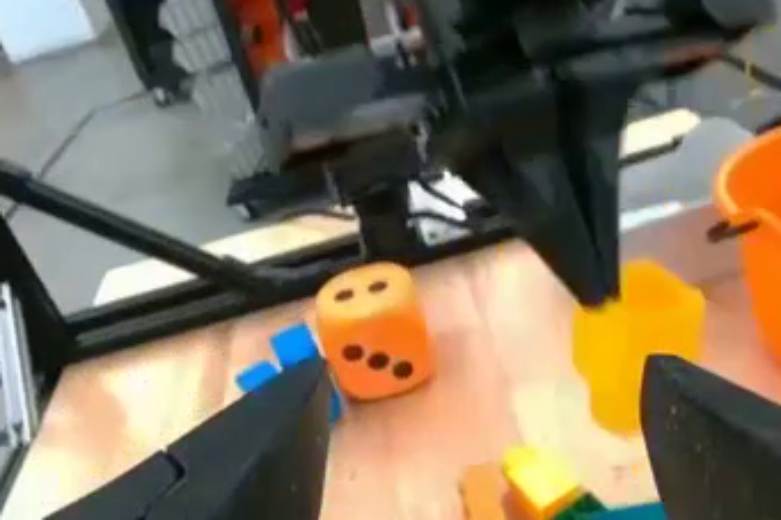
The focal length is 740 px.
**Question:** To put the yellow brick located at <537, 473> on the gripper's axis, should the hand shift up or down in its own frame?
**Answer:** down

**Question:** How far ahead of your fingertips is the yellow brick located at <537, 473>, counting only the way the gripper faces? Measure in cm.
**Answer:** 28.2

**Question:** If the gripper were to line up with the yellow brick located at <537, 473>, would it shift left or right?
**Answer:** right

